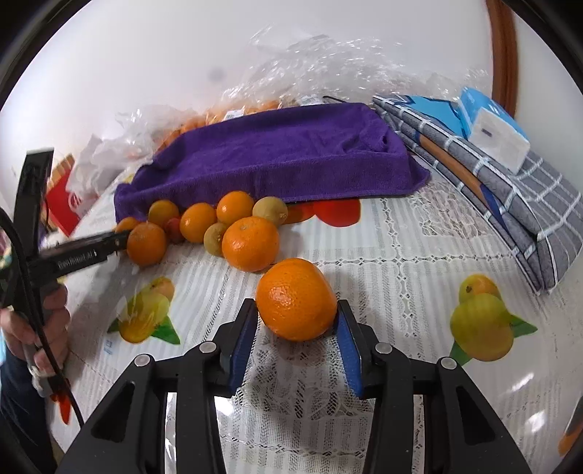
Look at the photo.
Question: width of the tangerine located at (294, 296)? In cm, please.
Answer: ~3.7 cm.

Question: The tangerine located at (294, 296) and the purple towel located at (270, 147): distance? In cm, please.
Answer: ~24.8 cm.

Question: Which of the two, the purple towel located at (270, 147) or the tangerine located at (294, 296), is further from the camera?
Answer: The purple towel.

